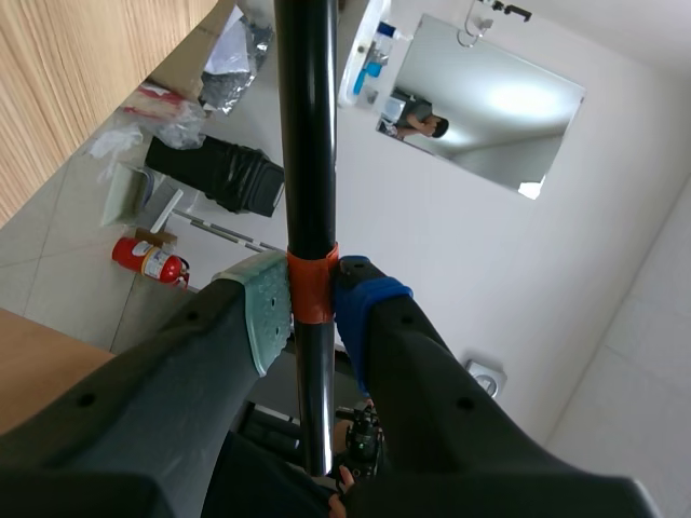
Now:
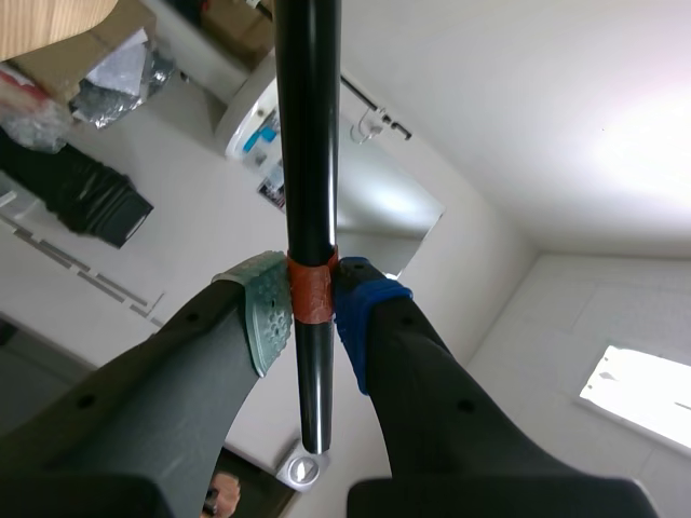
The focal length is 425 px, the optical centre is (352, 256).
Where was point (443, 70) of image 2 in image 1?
out of view
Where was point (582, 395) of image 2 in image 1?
out of view
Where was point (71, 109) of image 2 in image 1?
[201, 103]
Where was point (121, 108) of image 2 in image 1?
[239, 88]
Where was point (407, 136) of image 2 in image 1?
[526, 17]
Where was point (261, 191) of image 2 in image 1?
[380, 129]
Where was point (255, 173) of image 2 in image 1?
[370, 112]
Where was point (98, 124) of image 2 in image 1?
[225, 109]
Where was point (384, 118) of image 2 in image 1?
[495, 5]
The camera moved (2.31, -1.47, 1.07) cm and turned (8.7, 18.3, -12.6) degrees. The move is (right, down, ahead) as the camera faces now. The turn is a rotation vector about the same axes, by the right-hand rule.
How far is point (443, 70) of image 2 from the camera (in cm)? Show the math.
Match in image 1: out of view, so can't triangulate
Depth by eye ≈ 178.7 cm
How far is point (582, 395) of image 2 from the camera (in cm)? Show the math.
Match in image 1: out of view, so can't triangulate
Depth by eye ≈ 182.3 cm
